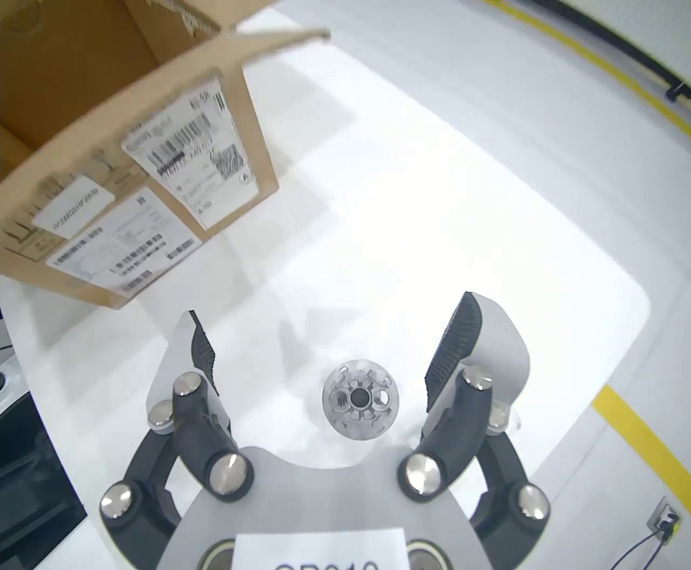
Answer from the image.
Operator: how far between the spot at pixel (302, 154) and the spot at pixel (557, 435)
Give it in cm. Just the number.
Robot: 40.5
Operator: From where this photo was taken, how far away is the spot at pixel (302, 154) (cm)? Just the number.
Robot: 32.5
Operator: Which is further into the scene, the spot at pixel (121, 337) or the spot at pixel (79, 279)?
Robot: spot at pixel (121, 337)
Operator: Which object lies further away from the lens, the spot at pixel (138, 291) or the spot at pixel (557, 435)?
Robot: spot at pixel (138, 291)
